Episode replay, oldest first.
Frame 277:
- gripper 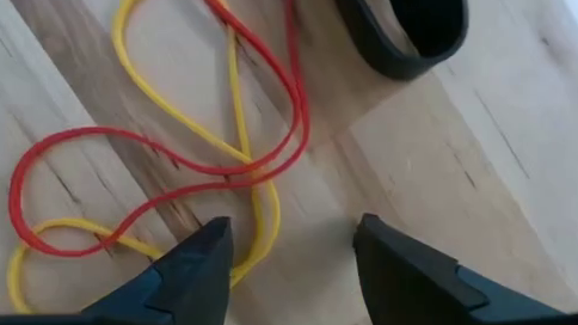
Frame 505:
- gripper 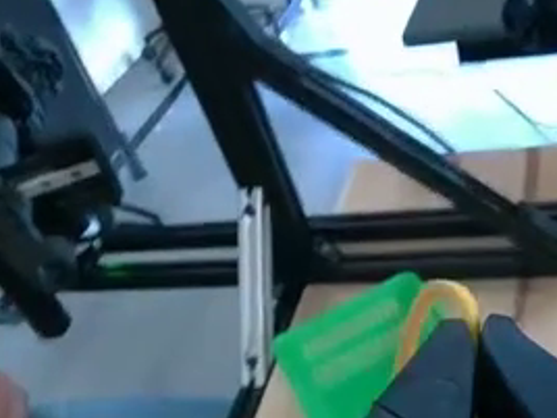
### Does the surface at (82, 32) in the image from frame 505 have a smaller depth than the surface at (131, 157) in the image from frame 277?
no

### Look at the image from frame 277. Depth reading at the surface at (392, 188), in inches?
around 4.5 inches

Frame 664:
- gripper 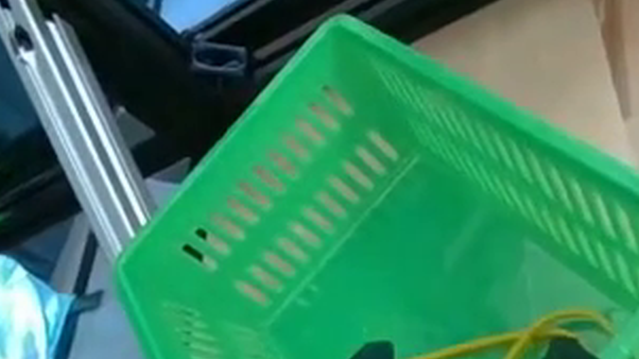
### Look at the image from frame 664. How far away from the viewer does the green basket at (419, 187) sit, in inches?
around 9.6 inches

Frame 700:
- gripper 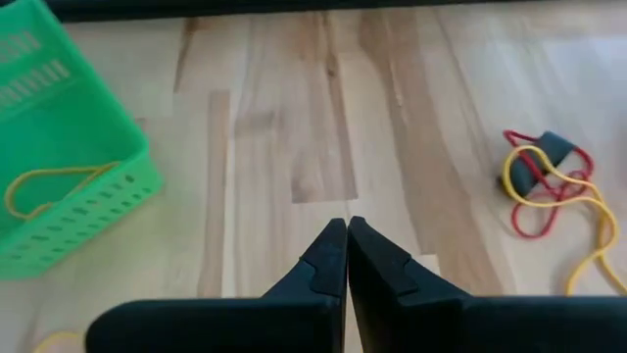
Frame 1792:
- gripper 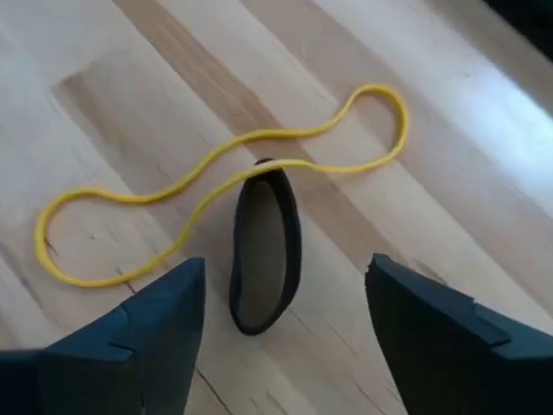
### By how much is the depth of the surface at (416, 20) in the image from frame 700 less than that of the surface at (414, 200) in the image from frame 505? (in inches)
13.9 inches

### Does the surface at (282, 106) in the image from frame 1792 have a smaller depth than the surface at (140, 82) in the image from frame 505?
yes

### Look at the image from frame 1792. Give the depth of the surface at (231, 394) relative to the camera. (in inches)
around 4.7 inches

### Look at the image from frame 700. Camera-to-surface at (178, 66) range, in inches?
around 10.1 inches

